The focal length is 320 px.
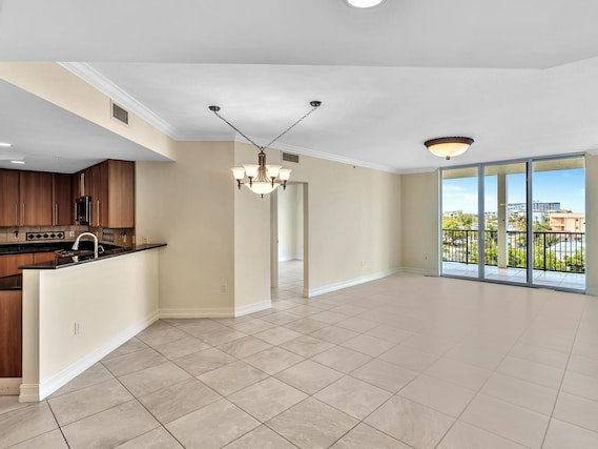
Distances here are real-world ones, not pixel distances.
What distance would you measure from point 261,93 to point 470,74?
6.28 feet

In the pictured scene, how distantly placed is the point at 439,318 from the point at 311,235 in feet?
8.37

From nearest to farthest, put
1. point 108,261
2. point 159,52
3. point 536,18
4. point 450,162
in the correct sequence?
point 536,18
point 159,52
point 108,261
point 450,162

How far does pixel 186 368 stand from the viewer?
3.19m

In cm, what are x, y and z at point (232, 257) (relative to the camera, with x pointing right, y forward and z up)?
(-96, 474, -48)

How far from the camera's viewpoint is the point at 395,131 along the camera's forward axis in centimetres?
463

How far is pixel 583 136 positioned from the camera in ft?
15.7

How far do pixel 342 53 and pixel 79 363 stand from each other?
11.7 ft

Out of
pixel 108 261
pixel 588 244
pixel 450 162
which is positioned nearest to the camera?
pixel 108 261

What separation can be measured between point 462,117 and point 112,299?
4.69m

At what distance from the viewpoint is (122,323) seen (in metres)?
3.92

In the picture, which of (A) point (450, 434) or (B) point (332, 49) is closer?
(B) point (332, 49)

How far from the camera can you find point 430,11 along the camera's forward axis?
4.33 feet

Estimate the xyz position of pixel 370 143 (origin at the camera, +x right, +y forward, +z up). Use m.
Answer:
(1.22, 5.38, 1.37)

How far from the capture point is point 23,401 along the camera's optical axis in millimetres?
2719

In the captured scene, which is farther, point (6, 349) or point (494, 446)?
point (6, 349)

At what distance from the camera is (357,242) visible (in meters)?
7.05

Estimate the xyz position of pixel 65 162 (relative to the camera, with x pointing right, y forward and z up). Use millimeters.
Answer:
(-3597, 5122, 960)

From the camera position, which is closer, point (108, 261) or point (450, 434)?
point (450, 434)

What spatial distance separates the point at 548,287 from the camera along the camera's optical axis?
6408 mm

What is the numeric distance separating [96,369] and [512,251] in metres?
8.45

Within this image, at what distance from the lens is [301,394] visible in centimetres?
270

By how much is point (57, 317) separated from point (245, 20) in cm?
304
